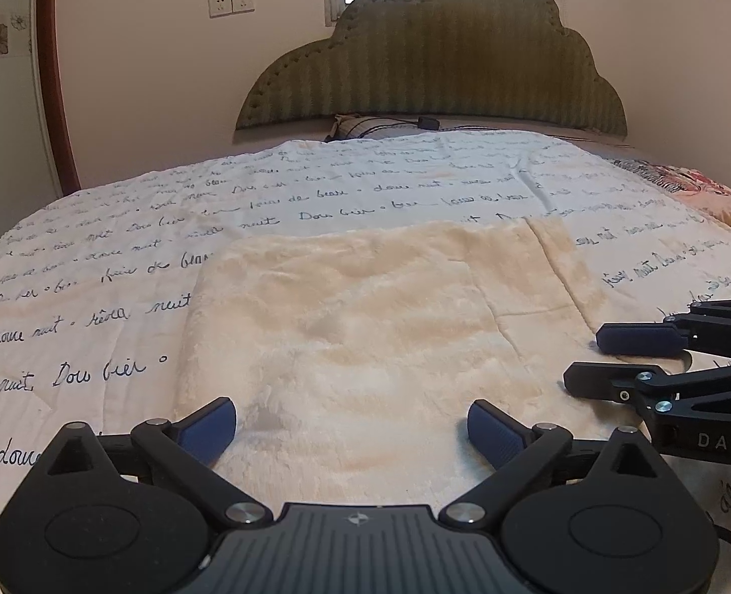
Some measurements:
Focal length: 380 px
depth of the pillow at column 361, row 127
The depth is 1.19 m.

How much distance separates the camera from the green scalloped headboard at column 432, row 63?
The depth is 1.34 m.

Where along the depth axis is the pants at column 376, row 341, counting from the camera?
Looks like 0.19 m.

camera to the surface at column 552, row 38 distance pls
The surface at column 552, row 38 sits about 1.36 m away.

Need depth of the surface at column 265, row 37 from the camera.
Approximately 1.17 m.

